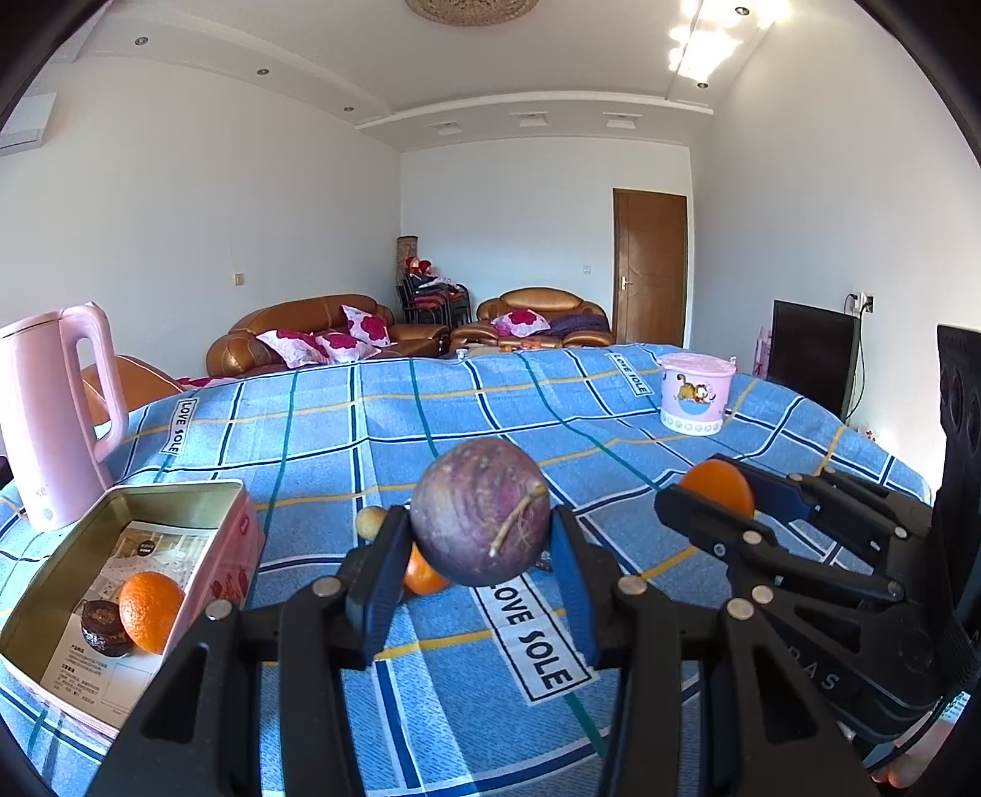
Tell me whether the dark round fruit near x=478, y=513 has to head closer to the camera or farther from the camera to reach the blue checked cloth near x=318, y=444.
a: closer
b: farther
b
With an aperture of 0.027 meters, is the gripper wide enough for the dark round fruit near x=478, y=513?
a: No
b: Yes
a
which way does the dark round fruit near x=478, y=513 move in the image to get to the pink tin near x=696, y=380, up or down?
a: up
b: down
a
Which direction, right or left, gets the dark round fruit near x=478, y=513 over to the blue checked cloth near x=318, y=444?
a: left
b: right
a
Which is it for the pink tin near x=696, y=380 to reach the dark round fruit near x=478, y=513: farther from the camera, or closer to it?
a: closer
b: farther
a
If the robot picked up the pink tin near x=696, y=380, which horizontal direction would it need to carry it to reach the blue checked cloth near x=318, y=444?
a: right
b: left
b
